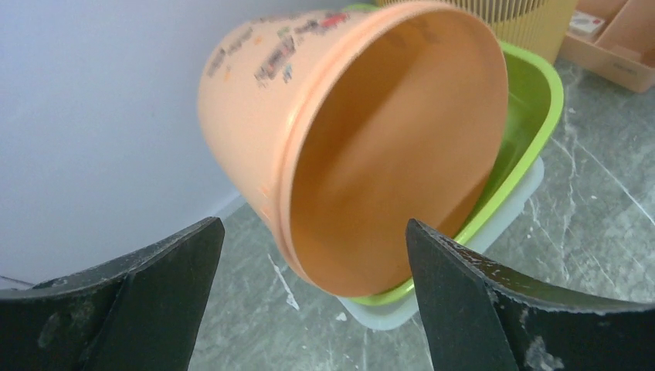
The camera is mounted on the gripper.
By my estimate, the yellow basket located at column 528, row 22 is 34.5 cm from the camera.
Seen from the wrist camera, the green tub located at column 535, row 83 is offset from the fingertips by 18.4 cm right.
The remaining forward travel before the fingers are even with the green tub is 16.9 cm.
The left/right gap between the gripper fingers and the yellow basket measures 21.5 cm right.
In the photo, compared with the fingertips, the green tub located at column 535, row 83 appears higher.
